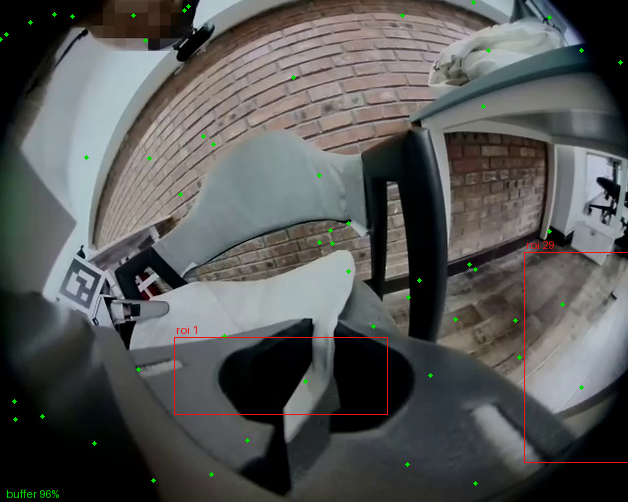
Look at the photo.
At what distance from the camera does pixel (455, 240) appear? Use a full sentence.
From the lens, pixel (455, 240) is about 56.0 centimetres away.
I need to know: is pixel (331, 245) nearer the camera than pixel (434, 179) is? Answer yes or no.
No
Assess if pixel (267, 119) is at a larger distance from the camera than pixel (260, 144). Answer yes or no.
Yes
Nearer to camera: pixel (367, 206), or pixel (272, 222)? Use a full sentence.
Looking at pixel (367, 206) and pixel (272, 222), the camera sits closer to pixel (367, 206).
